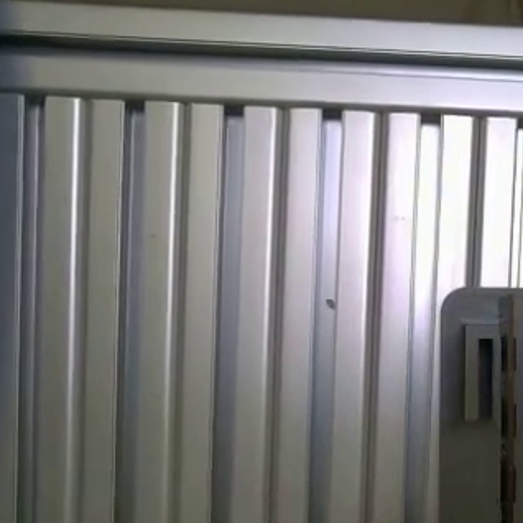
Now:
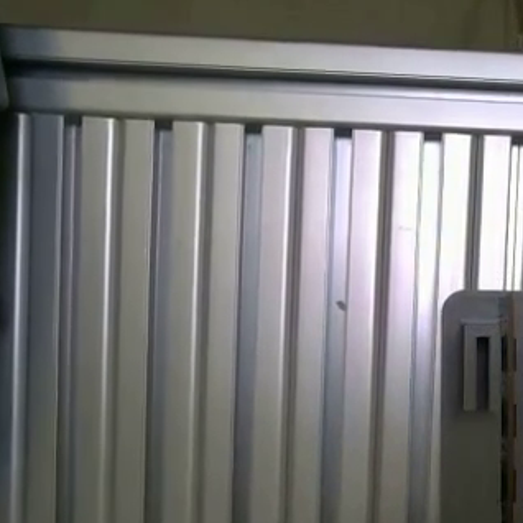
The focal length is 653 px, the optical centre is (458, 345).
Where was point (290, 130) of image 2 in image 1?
[274, 112]
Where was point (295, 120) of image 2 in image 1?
[279, 101]
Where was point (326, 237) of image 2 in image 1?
[314, 229]
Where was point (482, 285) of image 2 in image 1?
[485, 281]
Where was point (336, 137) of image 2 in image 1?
[325, 119]
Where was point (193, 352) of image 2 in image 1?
[168, 355]
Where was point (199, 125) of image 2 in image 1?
[175, 106]
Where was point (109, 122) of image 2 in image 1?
[75, 102]
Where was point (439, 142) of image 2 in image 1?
[438, 125]
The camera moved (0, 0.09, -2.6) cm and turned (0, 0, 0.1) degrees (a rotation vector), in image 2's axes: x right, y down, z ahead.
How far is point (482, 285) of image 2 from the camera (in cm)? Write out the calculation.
Same point in image 1: (485, 281)
Lens distortion: small
Without the rotation = (485, 281) rotated by (0, 0, -0.1) degrees = (485, 281)
Disparity in y = 281 - 285 = -4 px, too small to triangulate
Depth by eye ≈ 29.2 cm
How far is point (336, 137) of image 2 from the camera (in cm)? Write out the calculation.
Same point in image 1: (325, 119)
Lens distortion: small
Without the rotation = (325, 119) rotated by (0, 0, -0.1) degrees = (325, 119)
Disparity in y = 119 - 137 = -18 px
Pixels from centre = 119 - 345 = -226 px
Depth = (focal length * move down - pixels from centre * move ahead) / disparity = (653 * 0.09 - (-226) * (-2.6)) / (-18) = (58.77 - 587.6) / (-18) = -528.83 / (-18) = 29.4 cm
